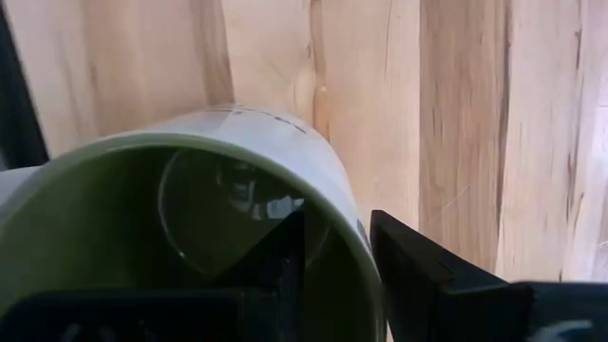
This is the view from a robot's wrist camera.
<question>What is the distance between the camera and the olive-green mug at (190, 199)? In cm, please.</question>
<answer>14.8</answer>
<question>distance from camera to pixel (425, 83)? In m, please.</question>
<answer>0.146</answer>
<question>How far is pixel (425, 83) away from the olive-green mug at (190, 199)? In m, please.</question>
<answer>0.125</answer>
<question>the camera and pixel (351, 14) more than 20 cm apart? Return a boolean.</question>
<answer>False</answer>
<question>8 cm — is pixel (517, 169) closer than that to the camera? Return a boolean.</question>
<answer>False</answer>
